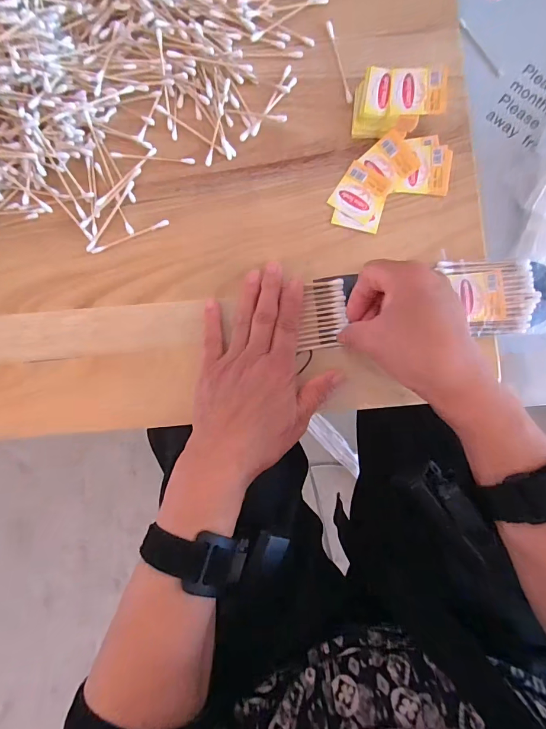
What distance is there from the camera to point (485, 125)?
37.5 centimetres

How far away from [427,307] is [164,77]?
0.290 meters

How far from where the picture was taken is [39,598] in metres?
0.849

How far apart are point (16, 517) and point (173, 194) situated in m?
0.889

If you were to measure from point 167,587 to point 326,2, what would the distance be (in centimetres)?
47.3

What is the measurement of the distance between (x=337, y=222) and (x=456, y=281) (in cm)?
10.9

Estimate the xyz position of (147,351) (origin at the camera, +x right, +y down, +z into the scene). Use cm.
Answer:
(-10.8, -1.1, 32.4)

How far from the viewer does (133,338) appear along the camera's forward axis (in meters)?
0.327

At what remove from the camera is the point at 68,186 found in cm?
31.8

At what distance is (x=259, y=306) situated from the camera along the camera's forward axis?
12.01 inches

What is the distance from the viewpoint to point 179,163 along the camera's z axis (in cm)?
32.7

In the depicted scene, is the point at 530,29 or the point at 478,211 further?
the point at 530,29

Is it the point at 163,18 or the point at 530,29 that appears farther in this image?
the point at 530,29

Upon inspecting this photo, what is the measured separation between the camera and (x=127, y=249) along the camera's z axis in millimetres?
328

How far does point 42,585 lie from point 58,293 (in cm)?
82.9

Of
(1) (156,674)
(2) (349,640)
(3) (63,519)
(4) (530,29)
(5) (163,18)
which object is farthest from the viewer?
(3) (63,519)

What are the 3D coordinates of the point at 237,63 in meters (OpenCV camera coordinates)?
(-0.030, -0.256, 0.322)

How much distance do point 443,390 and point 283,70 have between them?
0.993ft

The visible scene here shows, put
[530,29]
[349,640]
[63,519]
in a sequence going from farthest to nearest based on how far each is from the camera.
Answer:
[63,519] → [530,29] → [349,640]

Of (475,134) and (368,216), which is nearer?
(368,216)

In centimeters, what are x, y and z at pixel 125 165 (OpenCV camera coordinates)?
(-12.7, -17.2, 32.6)

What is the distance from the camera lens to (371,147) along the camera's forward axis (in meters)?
0.320

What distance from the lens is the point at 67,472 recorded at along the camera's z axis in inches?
33.43
